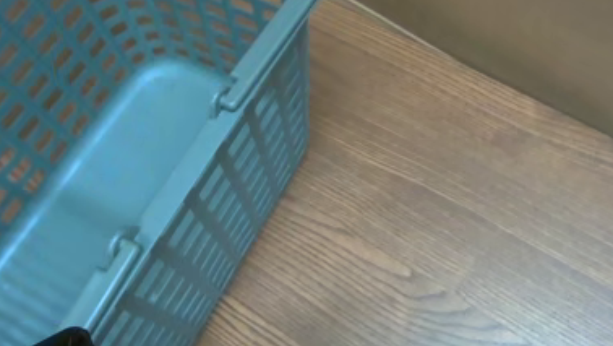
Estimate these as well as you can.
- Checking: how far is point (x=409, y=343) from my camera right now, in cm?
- About 50.4 cm.
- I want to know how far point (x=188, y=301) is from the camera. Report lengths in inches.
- I'd estimate 16.7 in.
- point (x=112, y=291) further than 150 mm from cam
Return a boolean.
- True
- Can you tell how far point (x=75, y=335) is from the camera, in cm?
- 9.0 cm or so.
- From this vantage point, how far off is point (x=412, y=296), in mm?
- Its depth is about 523 mm.
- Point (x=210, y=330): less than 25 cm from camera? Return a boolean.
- False
